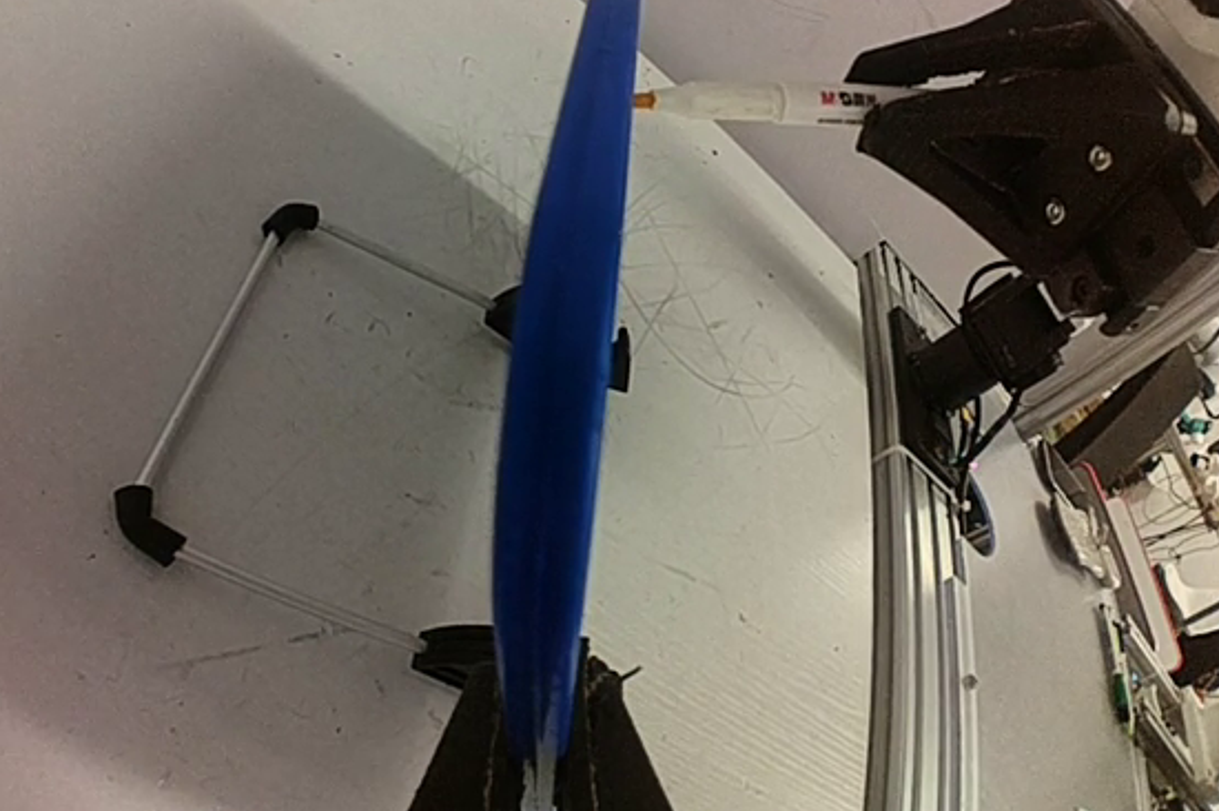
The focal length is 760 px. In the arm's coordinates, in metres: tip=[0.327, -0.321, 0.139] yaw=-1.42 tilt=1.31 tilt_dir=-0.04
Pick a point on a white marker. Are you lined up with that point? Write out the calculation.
White marker: pixel (714, 100)
Spot straight below the gripper: (260, 776)
Error right in the image ≈ 0.014 m
Error up in the image ≈ 0.110 m
Image right, in the arm's axes = (cos(yaw), sin(yaw)) = (cos(-1.42), sin(-1.42)) = (0.150, -0.989)
Image up, in the arm's axes = (-sin(yaw), cos(yaw)) = (0.989, 0.150)
Move = error right * image right + error up * image up = 0.014 * (0.150, -0.989) + 0.110 * (0.989, 0.150) = (0.111, 0.003) m
New position = tip + move = (0.327, -0.321) + (0.111, 0.003) = (0.438, -0.318) m
Distance to move = sqrt(0.111^2 + 0.003^2) = 0.111 m
Lined up (within 0.02 m)? 0.111 >= 0.02, so no
